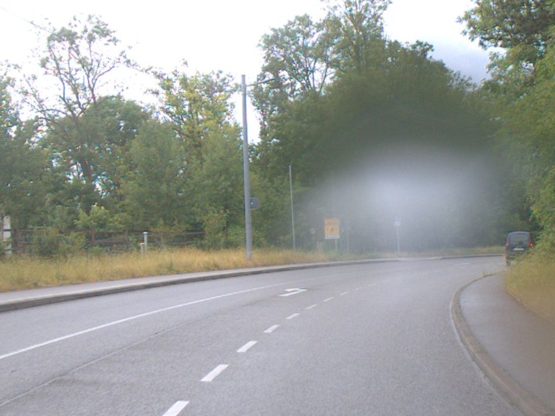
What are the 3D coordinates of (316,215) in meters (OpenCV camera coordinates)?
(2.92, 0.57, 78.57)

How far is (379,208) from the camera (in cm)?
7624

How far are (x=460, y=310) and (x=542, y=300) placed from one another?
206 cm

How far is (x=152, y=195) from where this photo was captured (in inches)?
2287

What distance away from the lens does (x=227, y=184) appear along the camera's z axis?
62382 mm

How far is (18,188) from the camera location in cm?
4244

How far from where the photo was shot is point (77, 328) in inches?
676

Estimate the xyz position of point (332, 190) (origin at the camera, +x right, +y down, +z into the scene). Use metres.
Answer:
(4.04, -1.21, 77.03)

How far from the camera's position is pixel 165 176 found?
185 feet

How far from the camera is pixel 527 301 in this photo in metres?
20.3

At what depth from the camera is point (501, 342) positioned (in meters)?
14.5

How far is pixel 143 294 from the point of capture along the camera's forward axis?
89.1ft

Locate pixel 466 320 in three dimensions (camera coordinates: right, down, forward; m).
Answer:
(3.25, 1.85, 18.00)
